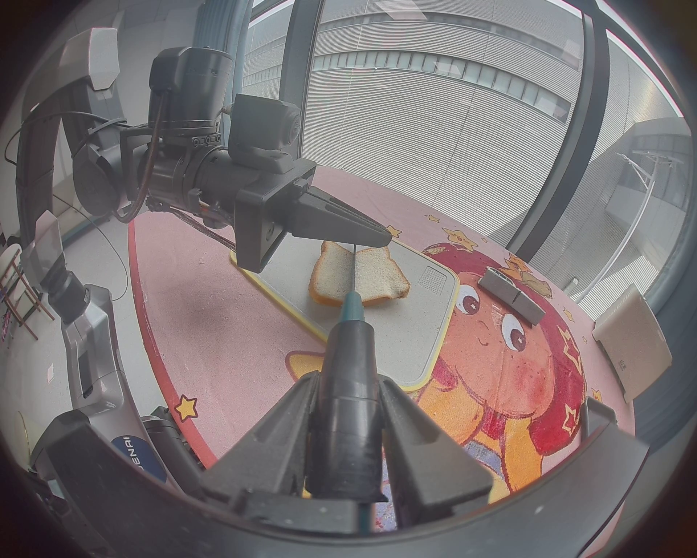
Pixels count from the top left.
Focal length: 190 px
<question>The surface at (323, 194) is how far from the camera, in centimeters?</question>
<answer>Somewhere near 13.6 cm.</answer>
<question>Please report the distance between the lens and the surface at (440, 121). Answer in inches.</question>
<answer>24.4 in.</answer>
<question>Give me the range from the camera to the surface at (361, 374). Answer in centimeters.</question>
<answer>It's 7.1 cm away.</answer>
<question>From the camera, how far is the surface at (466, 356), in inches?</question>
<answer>The depth is 6.6 in.</answer>
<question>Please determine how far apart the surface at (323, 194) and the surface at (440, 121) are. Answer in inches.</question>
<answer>It comes to 35.1 in.</answer>
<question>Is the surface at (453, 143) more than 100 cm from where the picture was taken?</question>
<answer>No.</answer>
